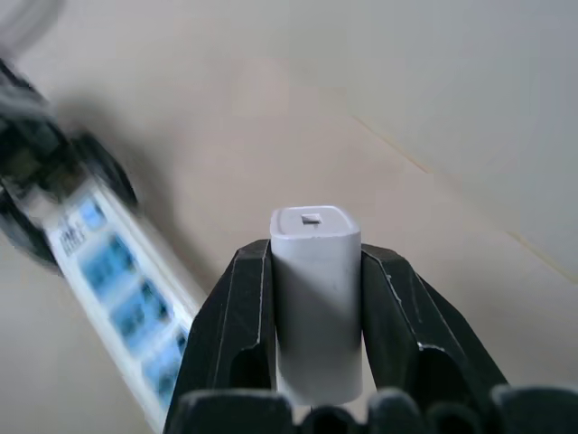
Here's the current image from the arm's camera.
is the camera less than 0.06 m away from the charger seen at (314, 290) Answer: no
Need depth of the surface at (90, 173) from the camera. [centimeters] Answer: around 28.7 cm
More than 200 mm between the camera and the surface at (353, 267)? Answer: no
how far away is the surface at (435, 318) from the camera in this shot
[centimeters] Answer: around 6.4 cm
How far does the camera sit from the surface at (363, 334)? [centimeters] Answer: around 8.3 cm
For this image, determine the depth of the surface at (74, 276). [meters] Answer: around 0.251 m
